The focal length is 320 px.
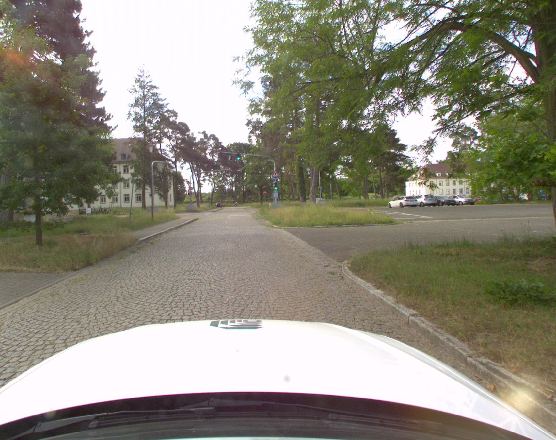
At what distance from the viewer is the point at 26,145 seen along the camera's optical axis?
29.9ft

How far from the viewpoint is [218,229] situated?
1644cm

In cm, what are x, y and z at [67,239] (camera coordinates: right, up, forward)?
(-835, -77, 1146)

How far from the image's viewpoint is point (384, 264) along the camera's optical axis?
650 cm

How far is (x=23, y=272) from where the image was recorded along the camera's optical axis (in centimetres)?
705

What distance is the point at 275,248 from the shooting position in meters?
10.3

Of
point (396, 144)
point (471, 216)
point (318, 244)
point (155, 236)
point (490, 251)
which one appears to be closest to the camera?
point (490, 251)

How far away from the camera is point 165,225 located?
20.3 meters

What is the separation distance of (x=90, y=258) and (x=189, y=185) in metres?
49.5

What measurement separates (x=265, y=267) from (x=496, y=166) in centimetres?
480

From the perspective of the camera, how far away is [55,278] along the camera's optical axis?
6612 millimetres

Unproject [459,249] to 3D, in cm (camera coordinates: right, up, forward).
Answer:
(396, -62, 788)

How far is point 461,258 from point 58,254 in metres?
9.63

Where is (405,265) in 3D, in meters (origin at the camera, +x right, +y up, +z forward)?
(2.19, -0.77, 6.11)

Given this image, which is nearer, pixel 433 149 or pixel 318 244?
pixel 433 149

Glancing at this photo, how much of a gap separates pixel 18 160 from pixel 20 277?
422 cm

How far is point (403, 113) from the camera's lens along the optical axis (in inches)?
297

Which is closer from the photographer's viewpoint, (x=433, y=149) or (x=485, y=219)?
(x=433, y=149)

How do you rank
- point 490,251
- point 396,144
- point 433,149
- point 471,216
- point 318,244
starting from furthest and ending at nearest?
1. point 396,144
2. point 471,216
3. point 318,244
4. point 433,149
5. point 490,251

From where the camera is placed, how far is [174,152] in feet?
194

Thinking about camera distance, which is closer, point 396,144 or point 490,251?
point 490,251

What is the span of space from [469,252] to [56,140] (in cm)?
1226

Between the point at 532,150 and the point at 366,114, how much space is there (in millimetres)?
3639
